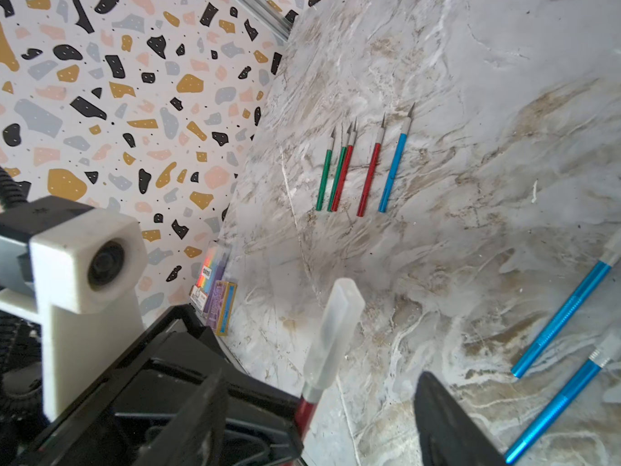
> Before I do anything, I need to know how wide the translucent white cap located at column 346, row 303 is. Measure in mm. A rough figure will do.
11
